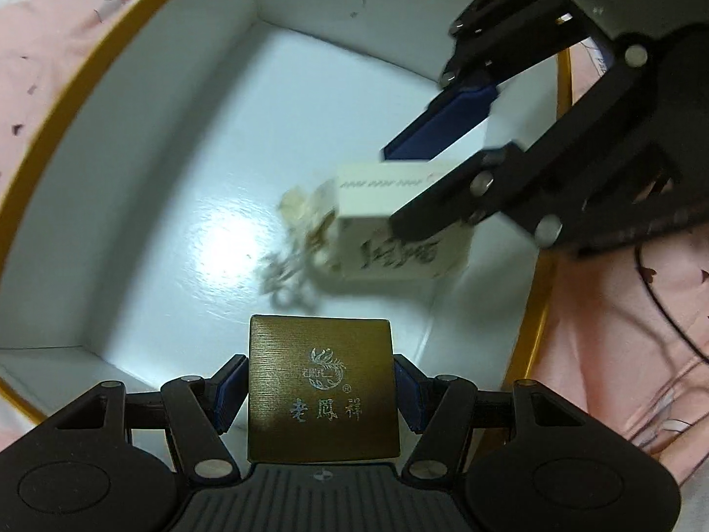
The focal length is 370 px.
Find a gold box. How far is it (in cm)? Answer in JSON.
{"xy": [321, 376], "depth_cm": 12.7}
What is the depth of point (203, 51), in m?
0.21
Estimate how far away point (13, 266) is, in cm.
12.4
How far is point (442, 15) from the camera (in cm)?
18.9
